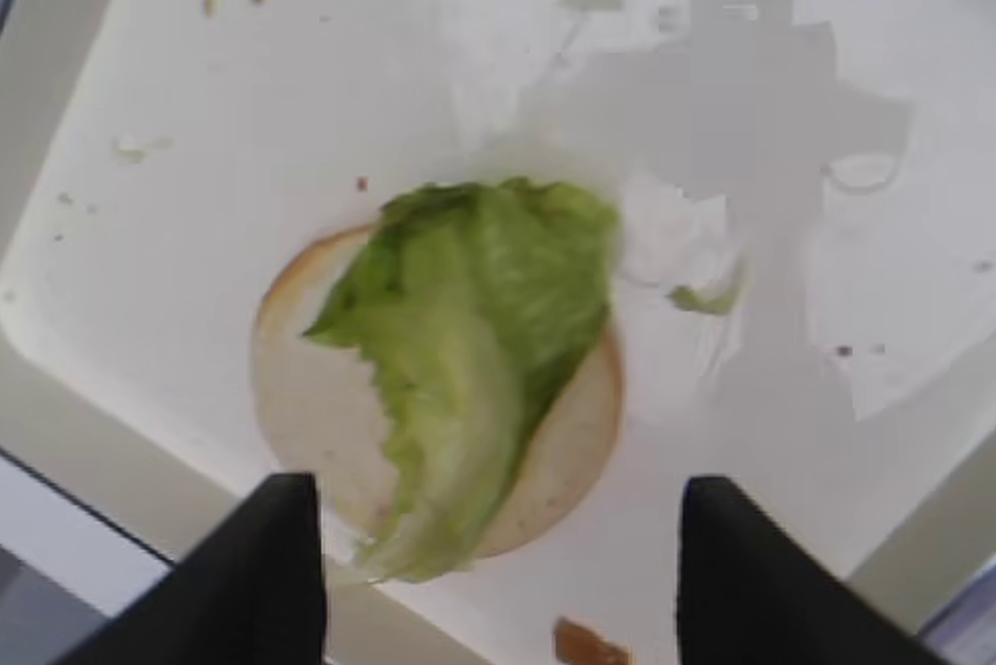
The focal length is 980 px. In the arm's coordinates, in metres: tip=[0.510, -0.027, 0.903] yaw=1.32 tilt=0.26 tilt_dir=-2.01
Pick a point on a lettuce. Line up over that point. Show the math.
Lettuce: pixel (471, 300)
Where the gripper would land: (619, 277)
Error right in the image ~ -0.029 m
Error up in the image ~ -0.002 m
Image right, in the arm's axes = (cos(yaw), sin(yaw)) = (cos(1.32), sin(1.32)) = (0.248, 0.969)
Image up, in the arm's axes = (-sin(yaw), cos(yaw)) = (-0.969, 0.248)
Move = error right * image right + error up * image up = -0.029 * (0.248, 0.969) + (-0.002) * (-0.969, 0.248) = (-0.005, -0.029) m
New position = tip + move = (0.510, -0.027) + (-0.005, -0.029) = (0.505, -0.056) m
Length of the move = sqrt((-0.005)**2 + (-0.029)**2) = 0.029 m
Lined up before the move (within 0.02 m)? 0.029 >= 0.02, so no
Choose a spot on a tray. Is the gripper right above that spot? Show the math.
Tray: pixel (728, 9)
Where the gripper would land: (619, 277)
Error right in the image ~ 0.017 m
Error up in the image ~ 0.057 m
Image right, in the arm's axes = (cos(yaw), sin(yaw)) = (cos(1.32), sin(1.32)) = (0.248, 0.969)
Image up, in the arm's axes = (-sin(yaw), cos(yaw)) = (-0.969, 0.248)
Move = error right * image right + error up * image up = 0.017 * (0.248, 0.969) + 0.057 * (-0.969, 0.248) = (-0.051, 0.031) m
New position = tip + move = (0.510, -0.027) + (-0.051, 0.031) = (0.459, 0.004) m
Length of the move = sqrt((-0.051)**2 + 0.031**2) = 0.060 m
Lined up (within 0.02 m)? 0.060 >= 0.02, so no
